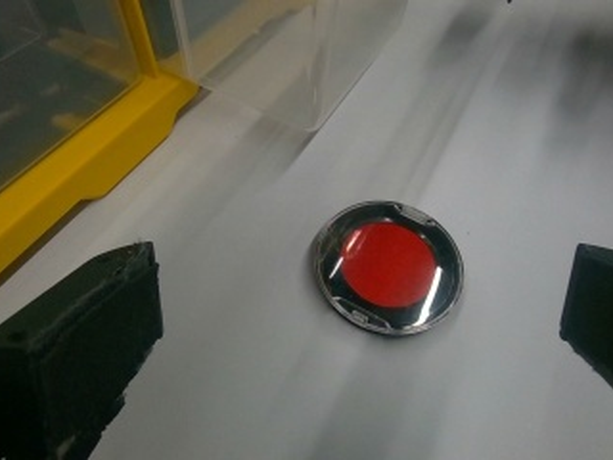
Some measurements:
the point at (525, 317) distance from viewpoint:
17.1cm.
depth offset the point at (156, 223) relative to the point at (399, 397):
3.8cm.
the point at (269, 428) distance to camera:
14.3cm.
the point at (295, 81) depth value:
17.4cm.
depth reading for the point at (541, 257):
18.8cm.
the point at (374, 104) distance to camera:
24.5cm.
